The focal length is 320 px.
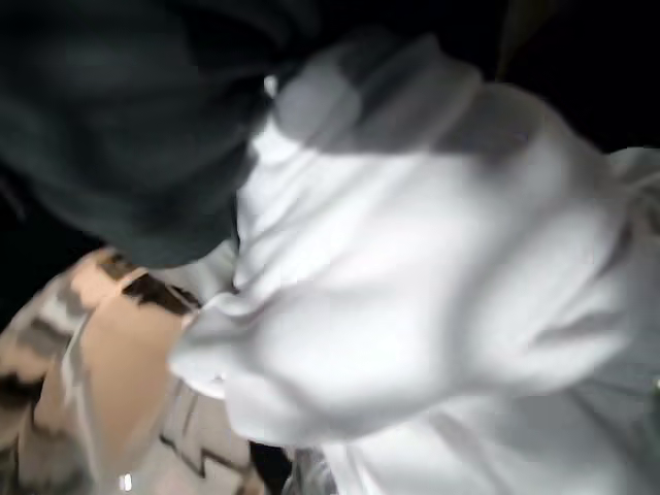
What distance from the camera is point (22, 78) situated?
0.169 ft
